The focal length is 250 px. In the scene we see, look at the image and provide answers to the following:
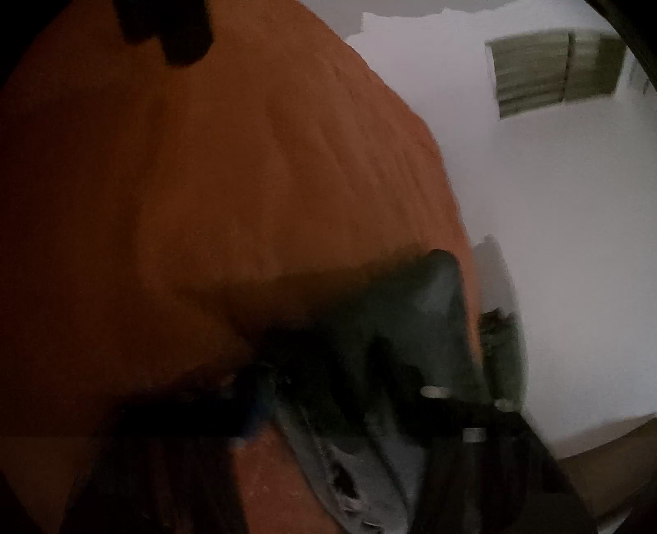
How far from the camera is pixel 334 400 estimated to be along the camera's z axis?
9.8 cm

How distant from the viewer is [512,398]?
619 mm

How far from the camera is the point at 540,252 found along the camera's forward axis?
2.648ft

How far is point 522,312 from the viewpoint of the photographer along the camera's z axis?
2.916ft

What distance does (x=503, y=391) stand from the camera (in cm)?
63.4

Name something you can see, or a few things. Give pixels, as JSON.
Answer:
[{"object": "blanket", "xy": [247, 185]}, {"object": "louvred window", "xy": [554, 65]}]

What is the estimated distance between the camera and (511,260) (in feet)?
2.95

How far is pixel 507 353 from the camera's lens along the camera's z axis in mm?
650
